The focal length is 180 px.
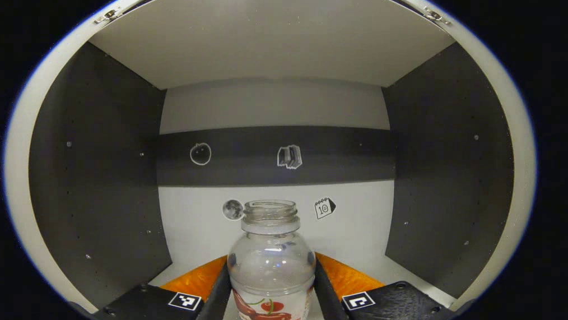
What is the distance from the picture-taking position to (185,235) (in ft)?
0.90

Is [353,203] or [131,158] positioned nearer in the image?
[131,158]

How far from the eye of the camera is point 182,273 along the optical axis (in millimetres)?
244

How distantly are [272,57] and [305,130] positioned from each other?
15.2 cm

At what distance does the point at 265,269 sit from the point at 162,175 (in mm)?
287

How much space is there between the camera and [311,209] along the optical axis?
0.30 metres

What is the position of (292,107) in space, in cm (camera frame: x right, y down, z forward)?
(1.5, -10.4, 30.7)

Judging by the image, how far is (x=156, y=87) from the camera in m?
0.26

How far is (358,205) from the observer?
31.0 centimetres

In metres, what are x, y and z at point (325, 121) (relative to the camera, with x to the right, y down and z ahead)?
(0.073, -0.079, 0.313)

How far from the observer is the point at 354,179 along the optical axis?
0.31 m

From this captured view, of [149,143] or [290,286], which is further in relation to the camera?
[149,143]

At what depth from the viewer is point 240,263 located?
0.09m

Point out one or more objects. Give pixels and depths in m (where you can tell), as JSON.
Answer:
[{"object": "cabinet", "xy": [94, 185]}, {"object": "bottle", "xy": [270, 277], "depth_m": 0.083}, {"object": "pale shelf", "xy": [363, 251], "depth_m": 0.307}]

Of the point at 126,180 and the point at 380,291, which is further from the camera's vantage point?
the point at 126,180

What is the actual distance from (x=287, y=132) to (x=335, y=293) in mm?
270

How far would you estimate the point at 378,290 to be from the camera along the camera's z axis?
5.9 centimetres

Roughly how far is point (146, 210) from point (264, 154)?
0.24 meters
